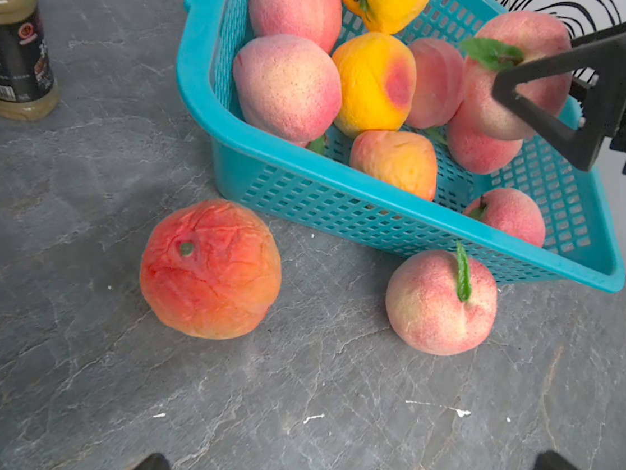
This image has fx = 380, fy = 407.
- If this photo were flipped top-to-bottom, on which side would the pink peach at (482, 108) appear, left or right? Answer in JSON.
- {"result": "right"}
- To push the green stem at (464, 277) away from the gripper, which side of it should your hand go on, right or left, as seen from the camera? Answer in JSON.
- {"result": "left"}
